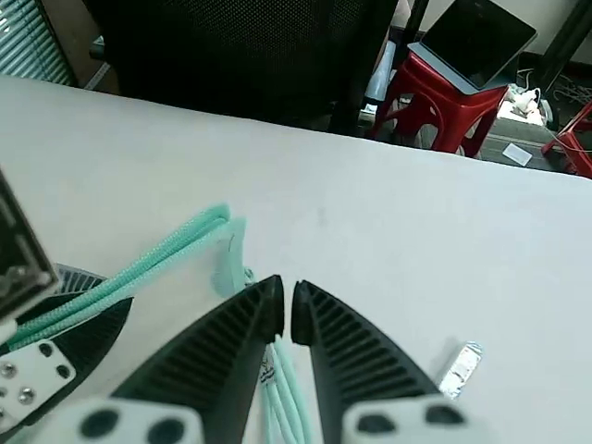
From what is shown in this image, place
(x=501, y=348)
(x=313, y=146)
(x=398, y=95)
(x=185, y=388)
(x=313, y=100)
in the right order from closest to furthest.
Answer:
(x=185, y=388) → (x=501, y=348) → (x=313, y=146) → (x=313, y=100) → (x=398, y=95)

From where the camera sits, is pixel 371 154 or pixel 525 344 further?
pixel 371 154

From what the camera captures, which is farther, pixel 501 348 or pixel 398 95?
pixel 398 95

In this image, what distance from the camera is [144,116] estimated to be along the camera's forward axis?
45.9 cm

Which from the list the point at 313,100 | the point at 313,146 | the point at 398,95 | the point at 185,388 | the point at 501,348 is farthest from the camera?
the point at 398,95

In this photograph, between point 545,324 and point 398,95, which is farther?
point 398,95

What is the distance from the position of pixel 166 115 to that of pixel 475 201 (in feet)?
1.156

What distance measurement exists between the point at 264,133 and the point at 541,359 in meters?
0.345

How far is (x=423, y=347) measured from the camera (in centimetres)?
33.6

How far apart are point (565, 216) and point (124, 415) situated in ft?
1.643

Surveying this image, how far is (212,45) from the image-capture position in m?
0.532

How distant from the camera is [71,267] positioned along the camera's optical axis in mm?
328

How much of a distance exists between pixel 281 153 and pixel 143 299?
8.33 inches

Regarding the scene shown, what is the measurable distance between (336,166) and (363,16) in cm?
18.9

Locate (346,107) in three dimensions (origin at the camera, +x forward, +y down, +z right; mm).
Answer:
(687, -189, 68)

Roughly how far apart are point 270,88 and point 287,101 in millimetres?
40

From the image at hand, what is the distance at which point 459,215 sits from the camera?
0.435 m

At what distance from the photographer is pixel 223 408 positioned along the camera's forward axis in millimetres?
86

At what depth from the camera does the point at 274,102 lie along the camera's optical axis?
634 mm

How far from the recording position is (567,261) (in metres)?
0.419

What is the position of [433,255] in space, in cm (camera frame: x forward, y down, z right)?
(39.6, 3.2, 12.2)

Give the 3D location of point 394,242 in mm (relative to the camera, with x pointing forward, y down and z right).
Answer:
(399, 20, 86)

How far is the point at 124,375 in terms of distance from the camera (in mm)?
289
